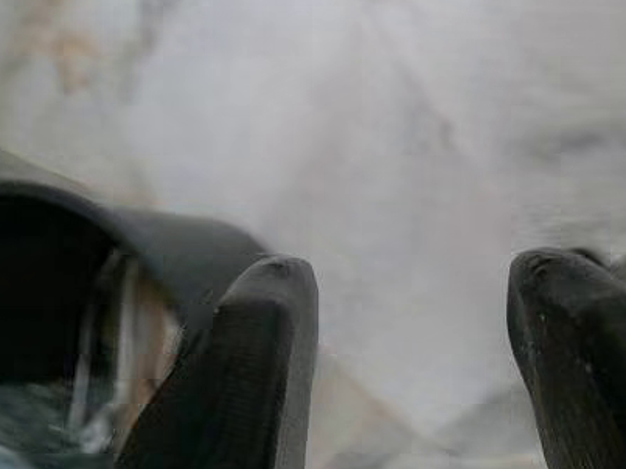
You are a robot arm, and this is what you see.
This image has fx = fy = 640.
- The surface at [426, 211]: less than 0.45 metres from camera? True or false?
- False.
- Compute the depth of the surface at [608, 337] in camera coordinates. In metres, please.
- 0.065 metres.
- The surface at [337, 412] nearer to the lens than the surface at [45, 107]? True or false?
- True.
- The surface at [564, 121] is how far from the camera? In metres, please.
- 0.569 metres.
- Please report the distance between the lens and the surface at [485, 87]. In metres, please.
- 0.591 metres.
